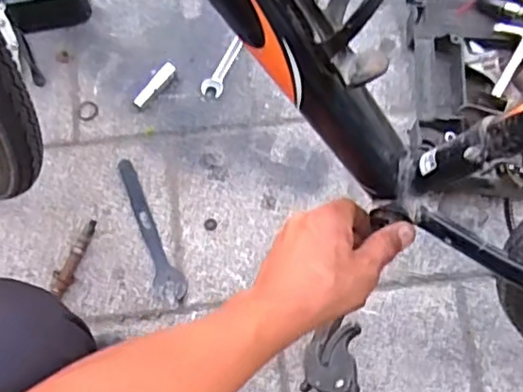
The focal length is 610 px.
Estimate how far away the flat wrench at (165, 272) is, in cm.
84.1
